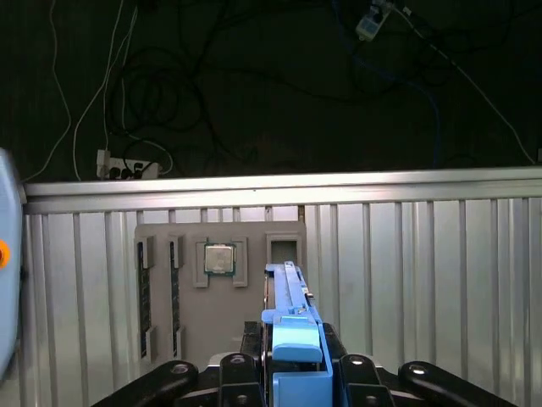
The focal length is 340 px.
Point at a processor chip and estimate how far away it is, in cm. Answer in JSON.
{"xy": [218, 254], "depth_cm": 39.3}
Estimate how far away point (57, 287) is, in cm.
41.6
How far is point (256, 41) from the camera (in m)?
1.233
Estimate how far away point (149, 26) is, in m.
1.241
